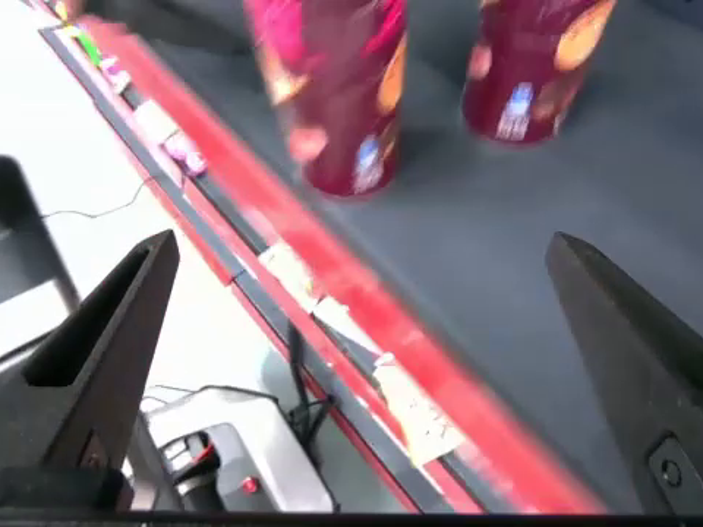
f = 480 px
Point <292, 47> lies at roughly 19 cm from the camera.
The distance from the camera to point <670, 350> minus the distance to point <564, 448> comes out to -14 cm.
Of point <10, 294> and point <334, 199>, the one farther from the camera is point <10, 294>.
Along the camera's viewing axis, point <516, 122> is 29 cm out.
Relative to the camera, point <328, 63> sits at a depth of 20 cm.
